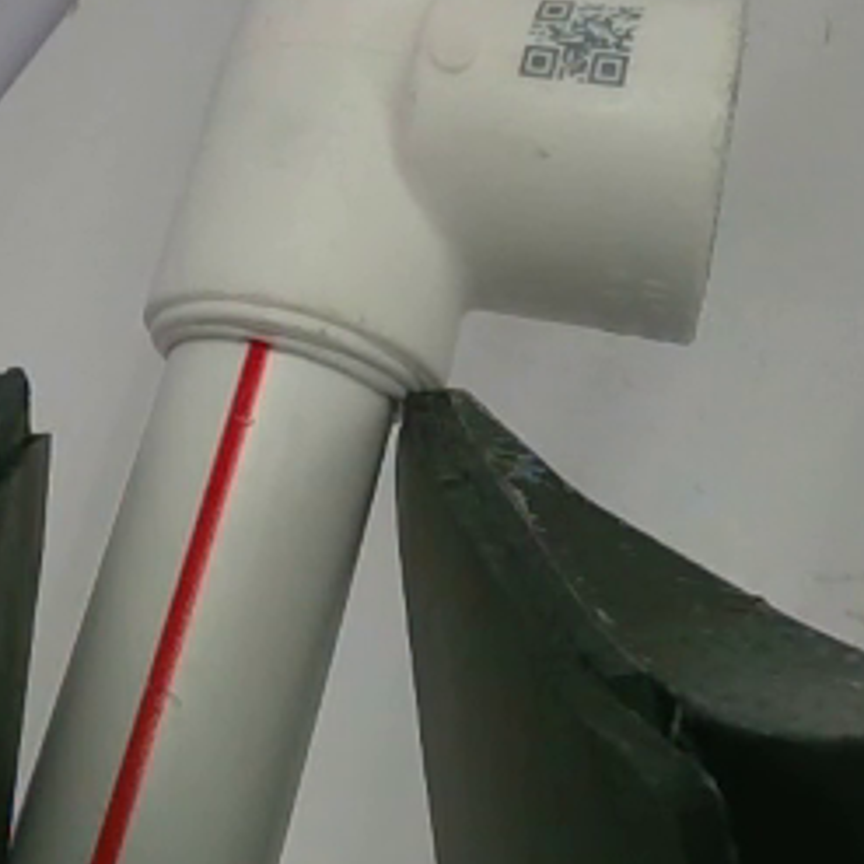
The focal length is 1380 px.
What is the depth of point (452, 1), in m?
0.13
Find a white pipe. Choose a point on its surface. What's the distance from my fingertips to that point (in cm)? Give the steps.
Where the fingertips would meet: at (230, 418), depth: about 14.9 cm
White pipe: at (155, 816), depth: about 11.3 cm
Forward = object depth - fingertip depth = 11.3 - 14.9 = -3.6 cm
Right of the fingertips: about -0.6 cm
Down from the fingertips: about 2.9 cm
Distance = sqrt(forward^2 + right^2 + down^2) = sqrt((-3.6)^2 + (-0.6)^2 + 2.9^2) = 4.7 cm
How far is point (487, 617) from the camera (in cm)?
10.0
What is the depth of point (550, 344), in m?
0.52
